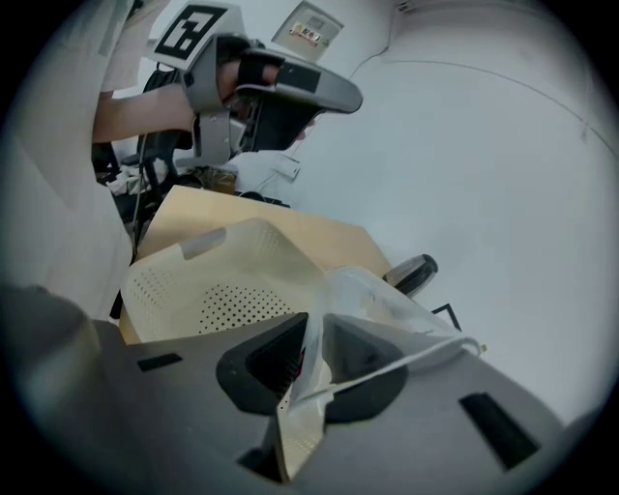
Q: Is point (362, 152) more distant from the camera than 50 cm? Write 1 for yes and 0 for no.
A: 1
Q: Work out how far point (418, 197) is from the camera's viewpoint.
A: roughly 66.3 cm
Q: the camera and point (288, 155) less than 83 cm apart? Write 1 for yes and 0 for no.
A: 0
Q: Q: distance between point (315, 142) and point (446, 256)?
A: roughly 165.8 cm
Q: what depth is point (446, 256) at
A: roughly 53.6 cm
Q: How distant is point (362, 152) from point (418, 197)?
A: roughly 59.4 cm
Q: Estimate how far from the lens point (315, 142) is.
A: roughly 148.4 cm
